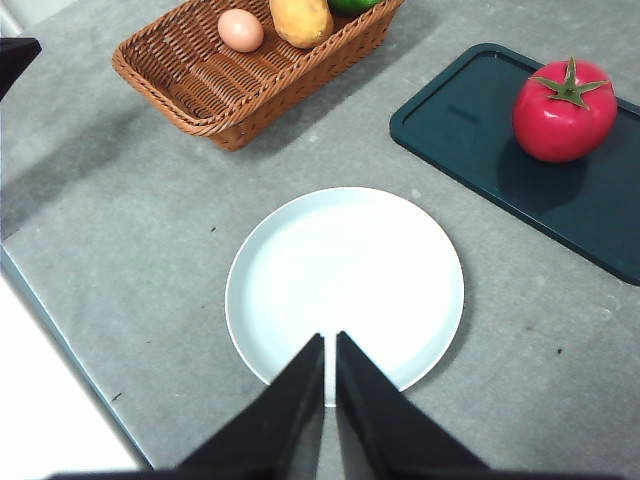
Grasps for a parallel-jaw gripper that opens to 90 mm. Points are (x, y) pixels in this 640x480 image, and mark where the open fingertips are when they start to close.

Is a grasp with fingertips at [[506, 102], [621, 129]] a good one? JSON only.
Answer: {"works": true}

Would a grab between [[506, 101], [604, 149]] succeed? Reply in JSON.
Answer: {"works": true}

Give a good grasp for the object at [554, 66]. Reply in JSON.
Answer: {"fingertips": [[506, 101], [622, 128]]}

